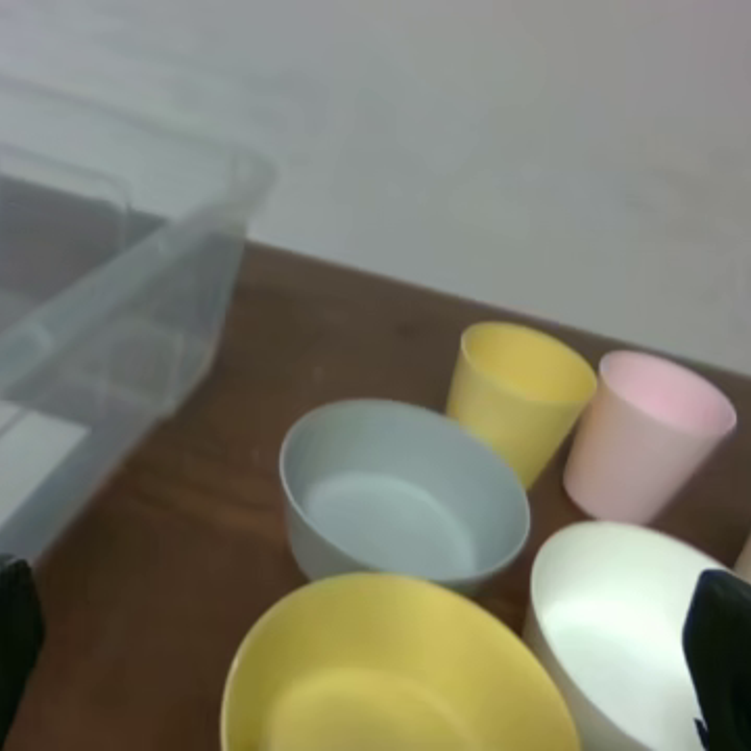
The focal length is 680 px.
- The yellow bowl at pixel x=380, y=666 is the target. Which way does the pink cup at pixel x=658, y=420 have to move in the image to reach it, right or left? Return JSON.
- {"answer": "left"}
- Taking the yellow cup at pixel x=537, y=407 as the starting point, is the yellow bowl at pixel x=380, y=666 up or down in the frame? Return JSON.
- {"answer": "down"}
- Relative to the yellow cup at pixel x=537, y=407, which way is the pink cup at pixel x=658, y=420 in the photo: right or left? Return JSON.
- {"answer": "right"}
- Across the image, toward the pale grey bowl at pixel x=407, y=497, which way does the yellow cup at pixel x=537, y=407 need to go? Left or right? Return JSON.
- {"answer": "left"}
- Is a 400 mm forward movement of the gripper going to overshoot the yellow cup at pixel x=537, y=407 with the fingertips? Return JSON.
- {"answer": true}
